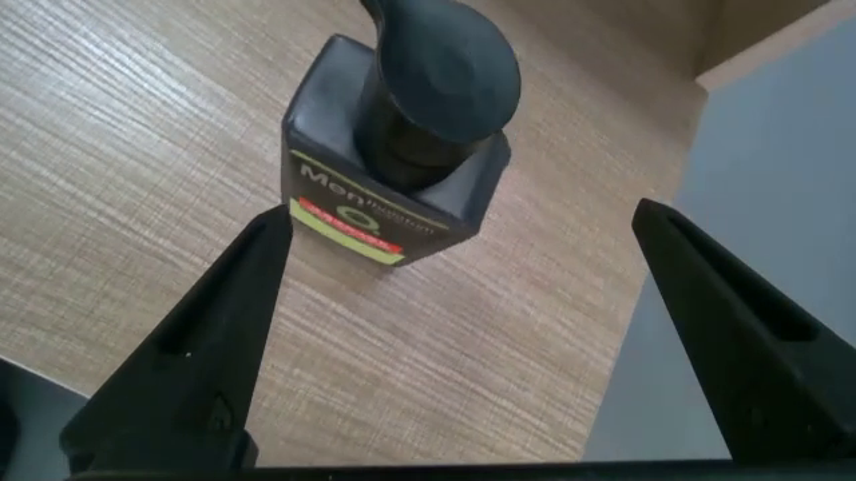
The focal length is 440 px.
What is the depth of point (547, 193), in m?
0.25
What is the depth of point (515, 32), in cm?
25.7
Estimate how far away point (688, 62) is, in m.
0.29
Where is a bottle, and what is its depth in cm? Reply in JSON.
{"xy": [396, 151], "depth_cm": 9.9}
